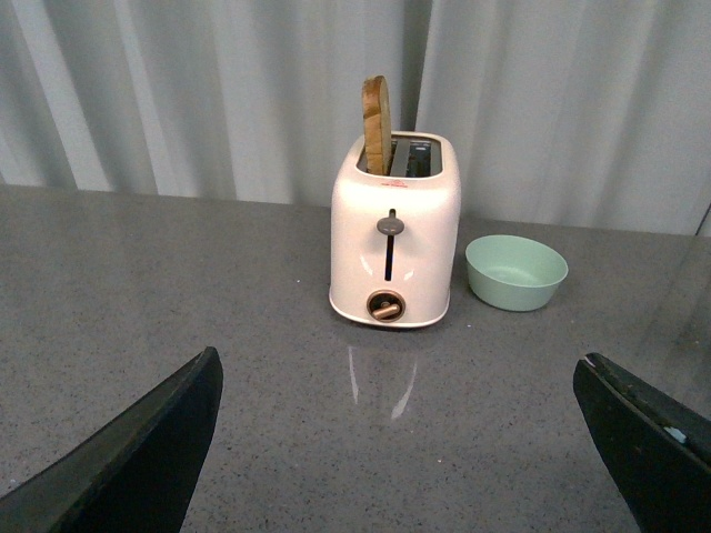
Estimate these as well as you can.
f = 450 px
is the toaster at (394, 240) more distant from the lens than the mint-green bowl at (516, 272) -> nope
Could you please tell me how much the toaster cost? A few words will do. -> Can't tell from the photo
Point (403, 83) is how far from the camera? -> 65.0 cm
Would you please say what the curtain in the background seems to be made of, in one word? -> Fabric
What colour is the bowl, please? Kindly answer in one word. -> Green
